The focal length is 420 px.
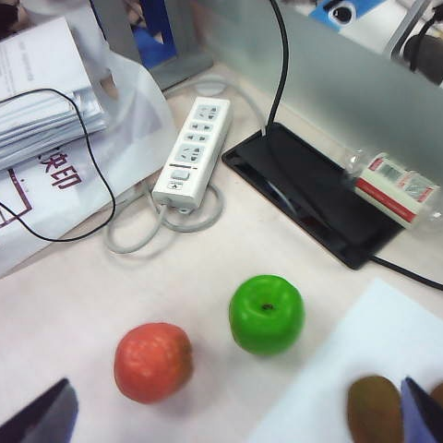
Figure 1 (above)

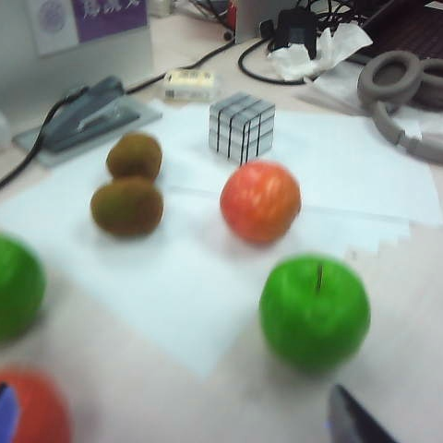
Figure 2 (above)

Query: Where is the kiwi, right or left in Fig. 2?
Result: left
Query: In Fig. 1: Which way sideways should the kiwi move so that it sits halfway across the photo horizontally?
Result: left
